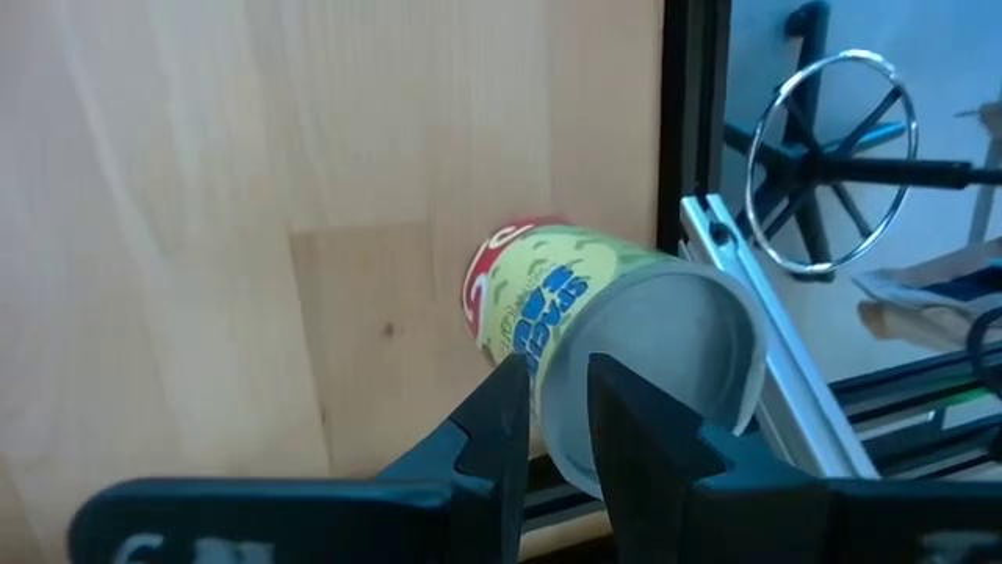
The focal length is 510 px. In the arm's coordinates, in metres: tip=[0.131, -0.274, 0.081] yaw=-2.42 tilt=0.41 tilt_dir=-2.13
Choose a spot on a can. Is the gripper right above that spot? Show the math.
Can: pixel (575, 295)
Going straight down, the gripper lands at: (509, 341)
Offset right in the image ≈ 0.010 m
Offset up in the image ≈ 0.014 m
Image right, in the arm's axes = (cos(yaw), sin(yaw)) = (cos(-2.42), sin(-2.42)) = (-0.751, -0.661)
Image up, in the arm's axes = (-sin(yaw), cos(yaw)) = (0.661, -0.751)
Move = offset right · image right + offset up · image up = 0.010 · (-0.751, -0.661) + 0.014 · (0.661, -0.751) = (0.002, -0.017) m
Target = tip + move = (0.131, -0.274) + (0.002, -0.017) = (0.133, -0.291) m
Length of the move = √(0.002² + (-0.017)²) = 0.017 m
Lined up (within 0.02 m)? 0.017 < 0.02, so yes
